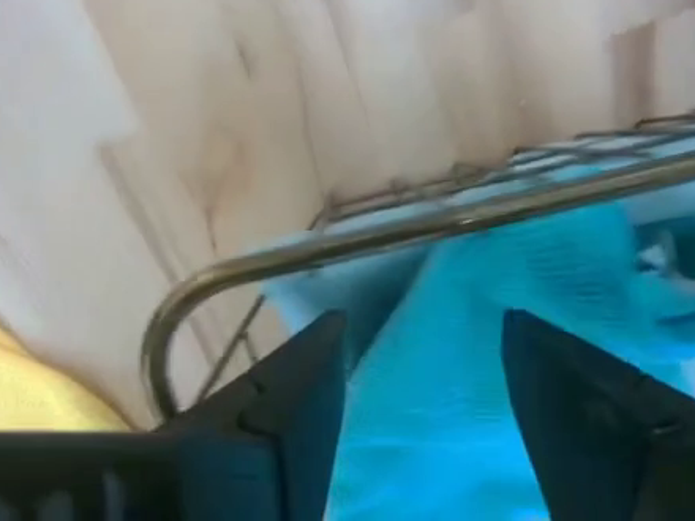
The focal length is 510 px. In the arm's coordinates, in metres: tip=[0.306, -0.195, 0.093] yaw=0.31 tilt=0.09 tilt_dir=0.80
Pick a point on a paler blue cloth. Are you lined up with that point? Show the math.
Paler blue cloth: at (612, 286)
Where the gripper would land: (416, 299)
Offset right in the picture ≈ 0.047 m
Offset up in the picture ≈ 0.003 m
Picture right, in the arm's axes = (cos(yaw), sin(yaw)) = (cos(0.31), sin(0.31)) = (0.952, 0.305)
Picture up, in the arm's axes = (-sin(yaw), cos(yaw)) = (-0.305, 0.952)
Move = offset right × picture right + offset up × picture up = 0.047 × (0.952, 0.305) + 0.003 × (-0.305, 0.952) = (0.044, 0.017) m
New position = tip + move = (0.306, -0.195) + (0.044, 0.017) = (0.350, -0.178) m
Distance to move = √(0.044² + 0.017²) = 0.047 m
Lined up (within 0.02 m)? 0.047 ≥ 0.02, so no
